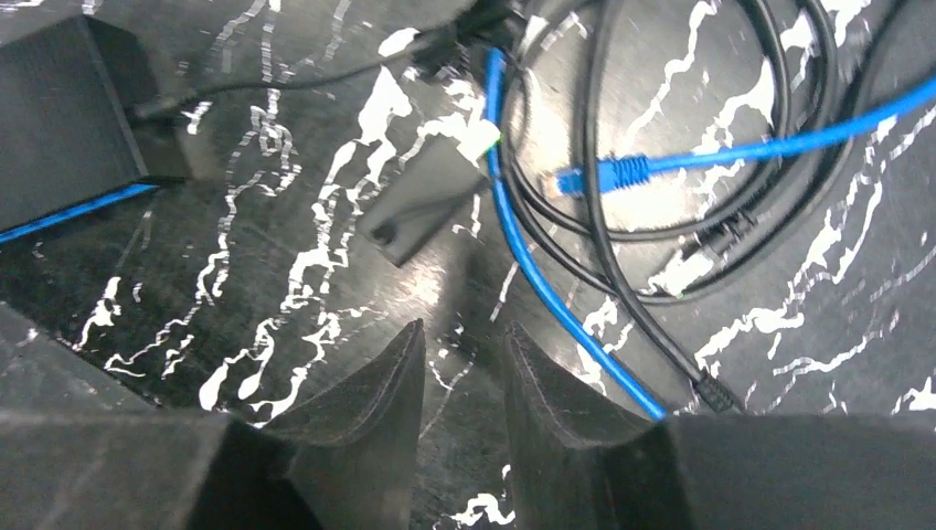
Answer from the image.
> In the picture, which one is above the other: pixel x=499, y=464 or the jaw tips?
The jaw tips
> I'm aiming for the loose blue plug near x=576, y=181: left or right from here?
Right
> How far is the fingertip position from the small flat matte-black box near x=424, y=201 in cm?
About 5.3 centimetres
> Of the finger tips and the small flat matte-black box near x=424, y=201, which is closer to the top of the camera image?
The small flat matte-black box near x=424, y=201
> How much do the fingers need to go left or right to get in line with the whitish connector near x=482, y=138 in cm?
Right 0.8 centimetres
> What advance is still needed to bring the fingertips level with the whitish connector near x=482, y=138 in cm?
About 7.2 centimetres
